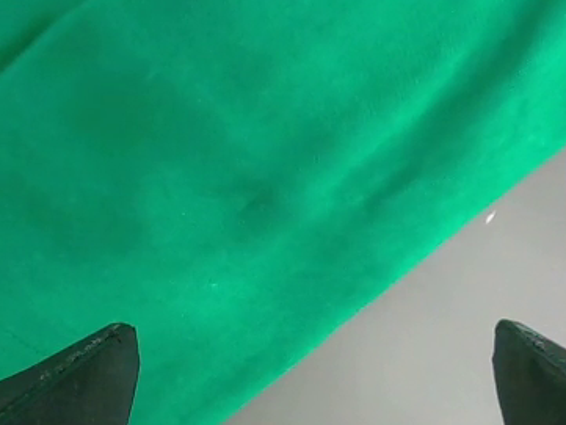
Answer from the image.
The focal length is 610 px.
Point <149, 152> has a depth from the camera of 16.7 centimeters.
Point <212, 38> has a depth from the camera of 15.6 centimeters.
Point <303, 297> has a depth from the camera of 18.7 centimeters.
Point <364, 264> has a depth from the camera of 18.3 centimeters.
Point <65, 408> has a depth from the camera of 10.7 centimeters.
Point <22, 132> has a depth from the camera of 16.4 centimeters.
